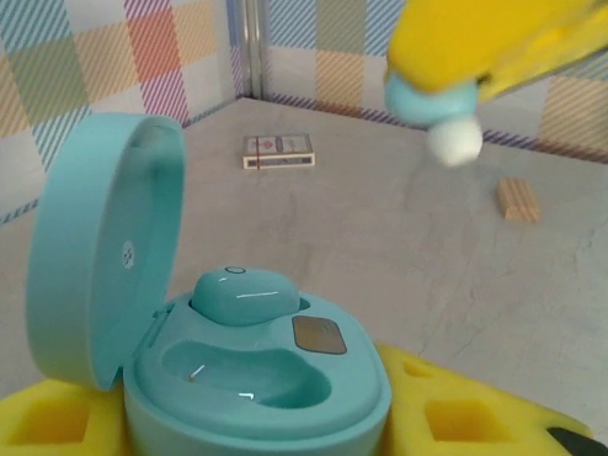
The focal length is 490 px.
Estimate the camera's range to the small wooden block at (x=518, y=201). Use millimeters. About 484 mm.
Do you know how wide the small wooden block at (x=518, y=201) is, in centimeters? About 3.8 cm.
